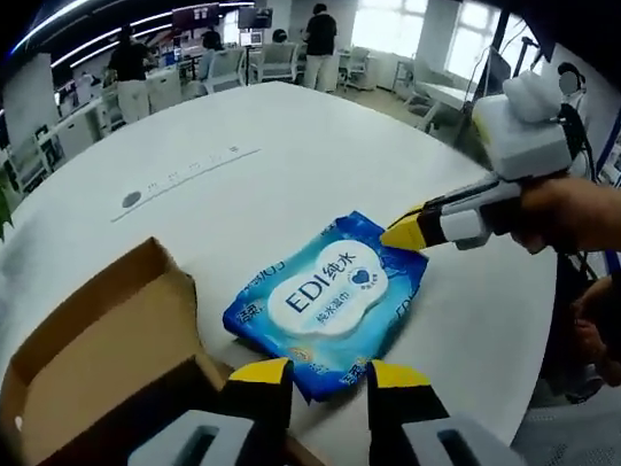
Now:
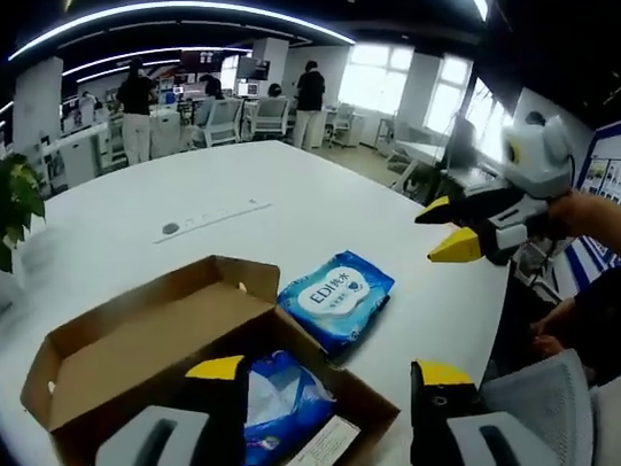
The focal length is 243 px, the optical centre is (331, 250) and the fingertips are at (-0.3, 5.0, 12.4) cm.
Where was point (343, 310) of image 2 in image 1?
[341, 326]
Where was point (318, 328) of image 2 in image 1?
[298, 360]
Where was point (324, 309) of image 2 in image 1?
[307, 325]
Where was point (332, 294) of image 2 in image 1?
[323, 294]
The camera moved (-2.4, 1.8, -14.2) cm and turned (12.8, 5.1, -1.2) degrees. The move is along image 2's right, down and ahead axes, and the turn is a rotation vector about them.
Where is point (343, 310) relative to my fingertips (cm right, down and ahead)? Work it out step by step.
Match in image 1: (341, 326)
Lens distortion: small
Corrected for the turn = (341, 326) rotated by (-12.8, -5.1, 1.2) degrees = (317, 391)
Parallax in y = 391 - 310 = 81 px
Pixels from centre = 391 - 250 = 141 px
Depth = (focal length * move down - pixels from centre * move ahead) / parallax = (243 * 1.8 - 141 * (-14.2)) / 81 = (437.4 - (-2002.2)) / 81 = 2439.6 / 81 = 30.1 cm
Right of the camera ~ 1.5 cm
Down from the camera ~ 7.6 cm
Offset = (right, down, depth) - fingertips = (1.5, 7.6, 30.1) - (-0.3, 5.0, 12.4) = (1.8, 2.6, 17.7) cm
Is that point where the fingertips would close? no
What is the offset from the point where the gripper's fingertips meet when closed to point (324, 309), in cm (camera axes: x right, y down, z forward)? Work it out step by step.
Match in image 1: (307, 325)
Lens distortion: small
Corrected for the turn = (307, 325) rotated by (-12.8, -5.1, 1.2) degrees = (279, 391)
Parallax in y = 391 - 309 = 82 px
Pixels from centre = 391 - 250 = 141 px
Depth = (focal length * move down - pixels from centre * move ahead) / parallax = (243 * 1.8 - 141 * (-14.2)) / 82 = (437.4 - (-2002.2)) / 82 = 2439.6 / 82 = 29.8 cm
Right of the camera ~ -0.9 cm
Down from the camera ~ 7.4 cm
Offset = (right, down, depth) - fingertips = (-0.9, 7.4, 29.8) - (-0.3, 5.0, 12.4) = (-0.6, 2.4, 17.4) cm
Is that point where the fingertips would close? no
